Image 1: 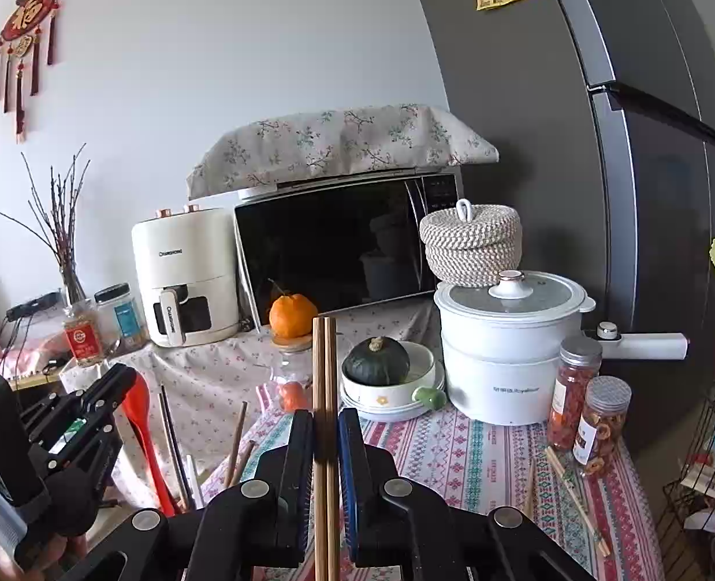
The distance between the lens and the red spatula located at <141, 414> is 238 mm.
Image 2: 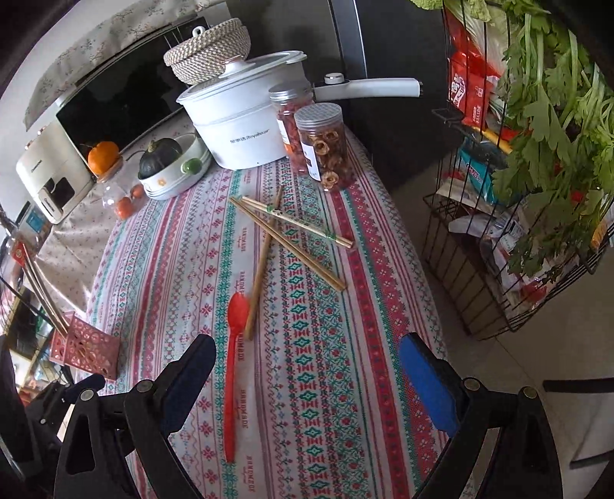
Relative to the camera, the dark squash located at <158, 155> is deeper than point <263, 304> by 93 mm.
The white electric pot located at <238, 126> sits 304 mm from the camera.
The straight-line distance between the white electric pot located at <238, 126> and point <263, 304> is 269 mm.
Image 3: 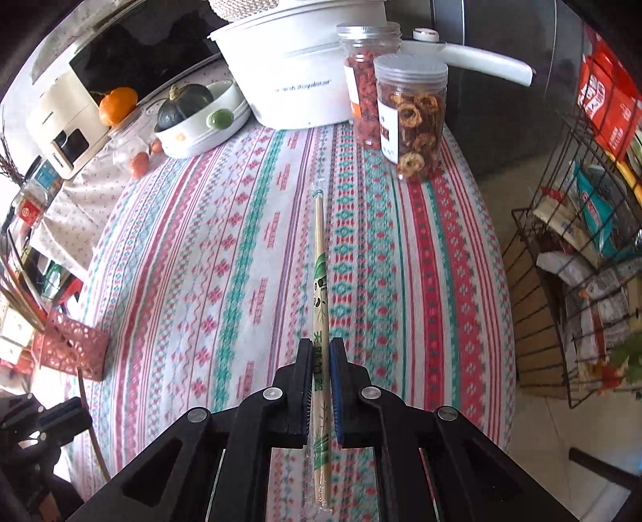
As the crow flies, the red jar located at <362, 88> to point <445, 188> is 126 mm.
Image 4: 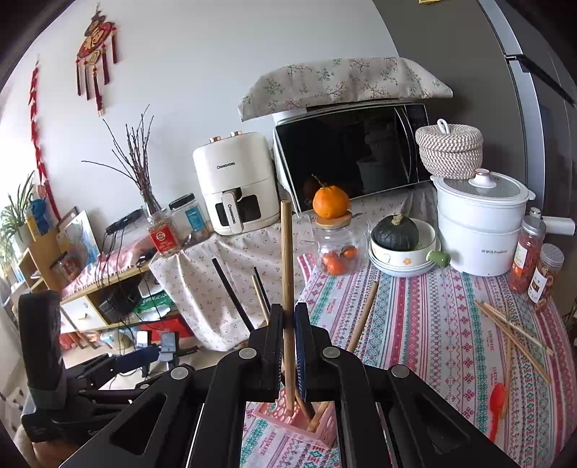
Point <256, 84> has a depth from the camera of 399 mm.
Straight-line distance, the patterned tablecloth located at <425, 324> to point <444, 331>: 40 mm.
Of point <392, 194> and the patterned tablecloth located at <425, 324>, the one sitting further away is point <392, 194>.
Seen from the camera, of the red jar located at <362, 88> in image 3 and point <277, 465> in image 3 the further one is the red jar located at <362, 88> in image 3.
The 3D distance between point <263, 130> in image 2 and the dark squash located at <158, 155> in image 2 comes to 223 mm.
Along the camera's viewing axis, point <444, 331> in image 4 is 290 mm out.
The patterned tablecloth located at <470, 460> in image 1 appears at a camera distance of 417 mm.
